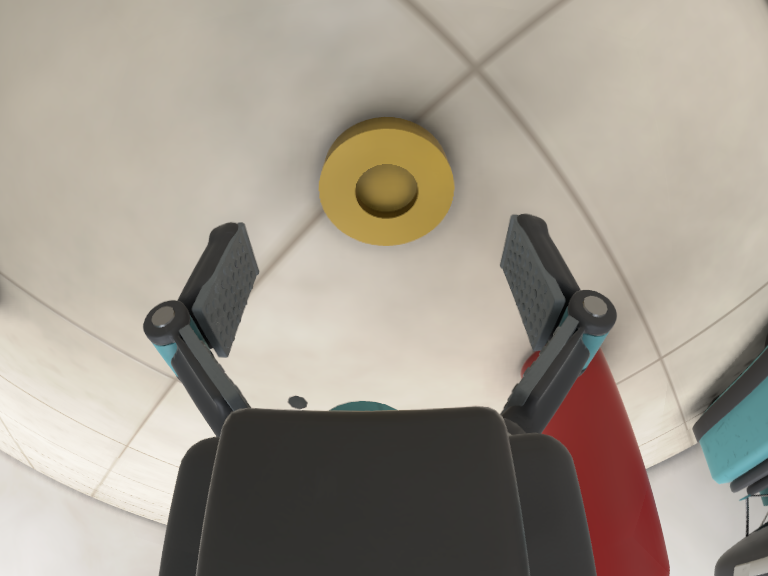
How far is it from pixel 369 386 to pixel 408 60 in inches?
9.74

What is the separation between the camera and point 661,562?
0.130 metres

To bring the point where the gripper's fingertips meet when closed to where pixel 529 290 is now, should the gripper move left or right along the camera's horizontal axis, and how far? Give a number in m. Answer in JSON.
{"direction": "right", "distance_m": 0.049}

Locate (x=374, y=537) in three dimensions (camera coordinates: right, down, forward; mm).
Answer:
(-1, 22, 27)

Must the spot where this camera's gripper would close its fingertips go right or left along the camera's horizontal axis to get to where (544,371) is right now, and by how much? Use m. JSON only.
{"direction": "right", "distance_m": 0.040}

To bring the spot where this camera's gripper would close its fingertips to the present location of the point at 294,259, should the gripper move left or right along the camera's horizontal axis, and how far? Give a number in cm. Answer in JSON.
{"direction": "left", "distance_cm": 4.9}

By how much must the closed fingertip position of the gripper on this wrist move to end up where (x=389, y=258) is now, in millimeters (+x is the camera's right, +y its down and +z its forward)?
(5, 1, 71)

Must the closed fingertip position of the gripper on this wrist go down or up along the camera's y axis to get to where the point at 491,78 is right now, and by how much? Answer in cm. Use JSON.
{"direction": "up", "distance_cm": 7.2}

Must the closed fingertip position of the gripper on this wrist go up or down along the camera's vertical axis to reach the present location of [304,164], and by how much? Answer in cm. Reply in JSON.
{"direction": "up", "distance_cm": 4.1}

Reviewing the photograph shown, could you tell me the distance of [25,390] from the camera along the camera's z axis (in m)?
0.369

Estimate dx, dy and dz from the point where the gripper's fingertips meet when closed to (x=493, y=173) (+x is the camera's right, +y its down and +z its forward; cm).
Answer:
(5.6, -3.8, 3.3)

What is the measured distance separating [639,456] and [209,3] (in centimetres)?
34.4

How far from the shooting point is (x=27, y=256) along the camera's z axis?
0.629ft

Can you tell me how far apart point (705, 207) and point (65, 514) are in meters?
2.251

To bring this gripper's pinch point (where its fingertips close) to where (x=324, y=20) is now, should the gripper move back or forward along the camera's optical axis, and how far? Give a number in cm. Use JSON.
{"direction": "back", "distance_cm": 1.7}

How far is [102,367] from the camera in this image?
0.971ft

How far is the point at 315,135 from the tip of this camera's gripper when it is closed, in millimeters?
62

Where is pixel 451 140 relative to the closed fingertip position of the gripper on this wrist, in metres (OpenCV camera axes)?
(0.033, -0.050, 0.022)

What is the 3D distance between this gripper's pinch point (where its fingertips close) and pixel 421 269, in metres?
0.081

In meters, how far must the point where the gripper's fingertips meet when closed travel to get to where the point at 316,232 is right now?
0.067
